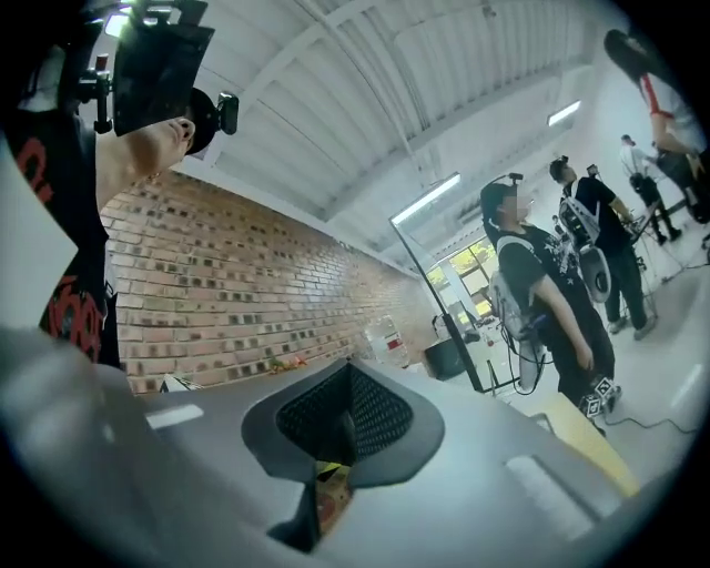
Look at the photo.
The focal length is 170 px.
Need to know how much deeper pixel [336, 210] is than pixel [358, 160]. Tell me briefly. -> 0.39 m, approximately.
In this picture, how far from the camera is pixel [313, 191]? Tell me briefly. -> The depth is 1.88 m.
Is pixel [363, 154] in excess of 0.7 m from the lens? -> yes
